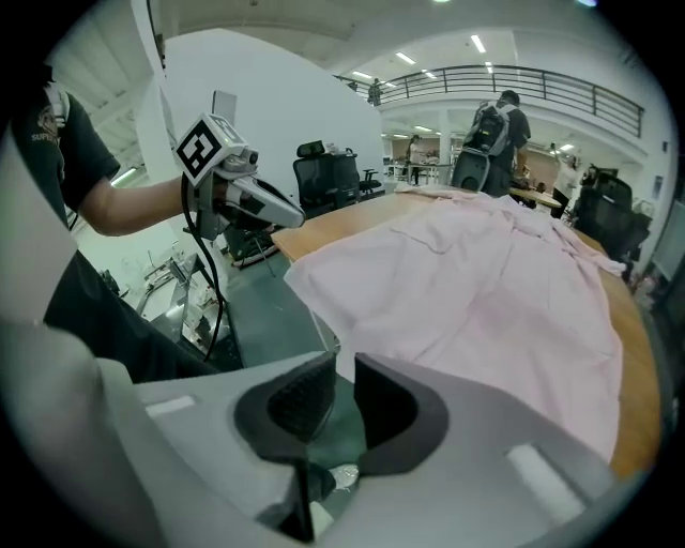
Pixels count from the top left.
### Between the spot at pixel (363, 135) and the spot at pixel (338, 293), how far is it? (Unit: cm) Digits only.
410.9

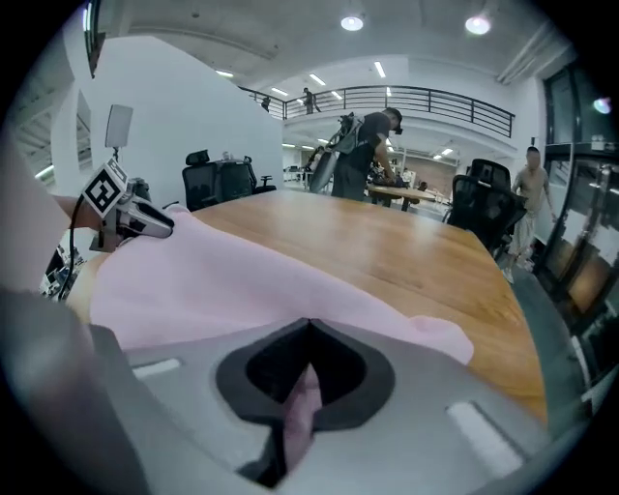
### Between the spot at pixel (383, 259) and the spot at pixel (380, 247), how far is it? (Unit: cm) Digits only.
4.1

